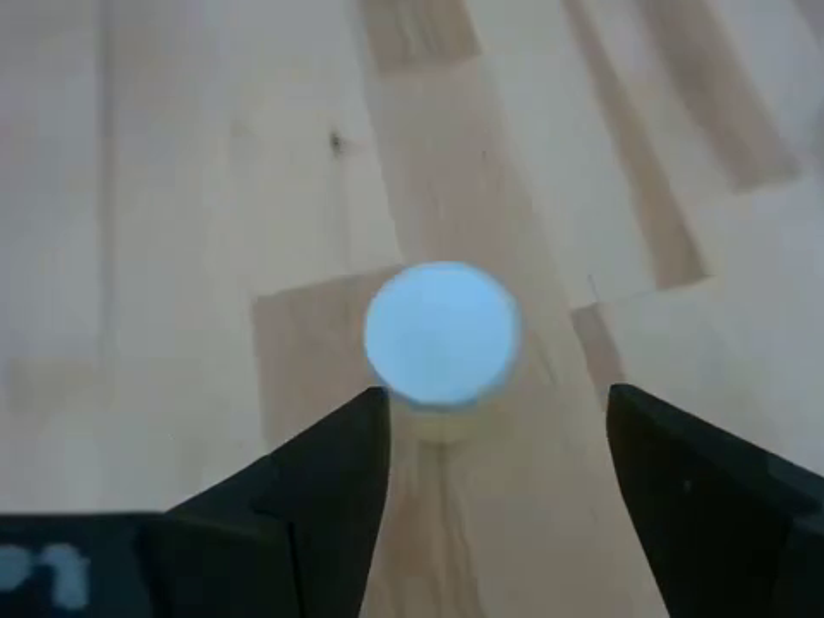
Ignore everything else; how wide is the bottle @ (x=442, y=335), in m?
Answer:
Approximately 0.027 metres.
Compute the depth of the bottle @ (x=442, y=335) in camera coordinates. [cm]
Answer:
The camera is 9.6 centimetres from the bottle @ (x=442, y=335).
